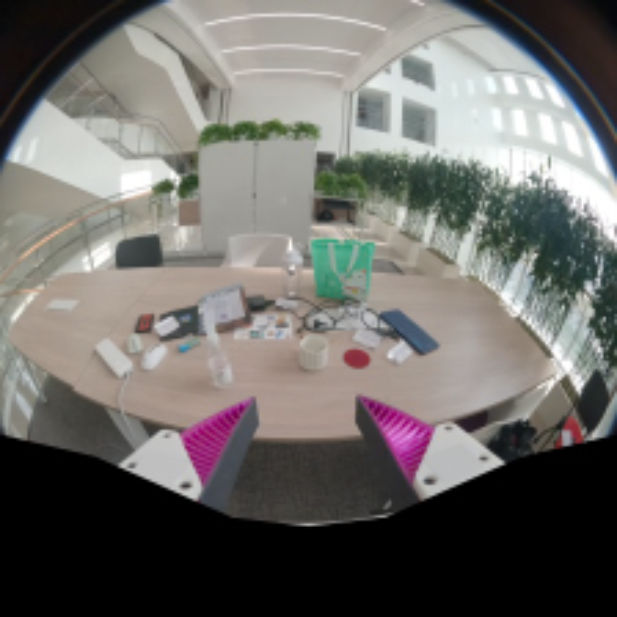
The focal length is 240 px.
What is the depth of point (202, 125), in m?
4.818
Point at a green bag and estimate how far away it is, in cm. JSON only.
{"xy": [342, 268], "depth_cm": 99.1}
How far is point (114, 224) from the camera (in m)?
3.020
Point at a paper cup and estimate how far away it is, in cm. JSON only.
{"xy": [312, 351], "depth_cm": 73.8}
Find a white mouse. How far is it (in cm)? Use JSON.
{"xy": [150, 359], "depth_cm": 62.0}
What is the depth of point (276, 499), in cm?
88.6
